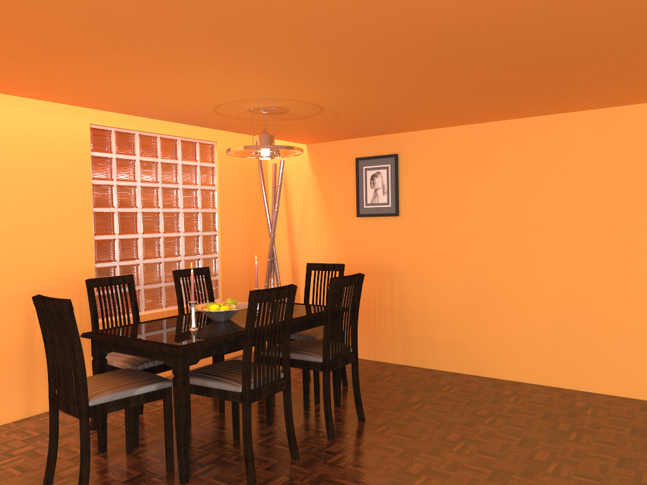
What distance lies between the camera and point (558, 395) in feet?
11.1

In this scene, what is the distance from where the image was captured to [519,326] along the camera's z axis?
366cm

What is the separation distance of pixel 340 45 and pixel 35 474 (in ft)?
7.26

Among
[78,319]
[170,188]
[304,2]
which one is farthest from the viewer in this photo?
[170,188]

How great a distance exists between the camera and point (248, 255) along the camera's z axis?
466 centimetres

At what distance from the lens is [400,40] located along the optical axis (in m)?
2.00

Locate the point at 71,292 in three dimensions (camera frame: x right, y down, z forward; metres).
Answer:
(-1.53, 0.30, 3.39)

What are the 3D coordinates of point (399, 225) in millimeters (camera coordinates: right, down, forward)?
(558, -124, 4141)

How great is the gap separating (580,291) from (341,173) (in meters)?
1.93

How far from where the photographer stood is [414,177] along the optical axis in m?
4.05

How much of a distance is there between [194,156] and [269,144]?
142cm

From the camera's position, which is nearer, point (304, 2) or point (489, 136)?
point (304, 2)

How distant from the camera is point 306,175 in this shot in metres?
4.62

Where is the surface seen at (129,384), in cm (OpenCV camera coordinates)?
(-81, 59, 233)

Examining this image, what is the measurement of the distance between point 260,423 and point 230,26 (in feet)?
6.75

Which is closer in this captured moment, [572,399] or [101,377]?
[101,377]

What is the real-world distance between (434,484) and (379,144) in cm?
258

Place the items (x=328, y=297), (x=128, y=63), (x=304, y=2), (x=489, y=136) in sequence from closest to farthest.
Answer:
(x=304, y=2) → (x=128, y=63) → (x=328, y=297) → (x=489, y=136)

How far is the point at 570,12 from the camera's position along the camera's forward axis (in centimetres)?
175

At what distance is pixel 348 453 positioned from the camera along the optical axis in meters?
2.59

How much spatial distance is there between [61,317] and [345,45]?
1.49m

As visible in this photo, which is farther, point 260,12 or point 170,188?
point 170,188

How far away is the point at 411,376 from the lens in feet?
12.7
